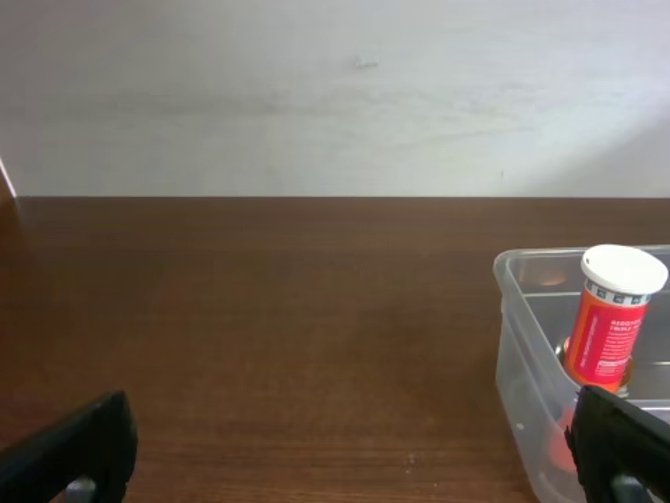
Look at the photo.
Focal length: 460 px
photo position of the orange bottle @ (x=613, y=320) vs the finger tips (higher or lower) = higher
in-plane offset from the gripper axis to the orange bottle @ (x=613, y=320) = 0.115 m right, 0.044 m down
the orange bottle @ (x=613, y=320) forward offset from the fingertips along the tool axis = 0.098 m
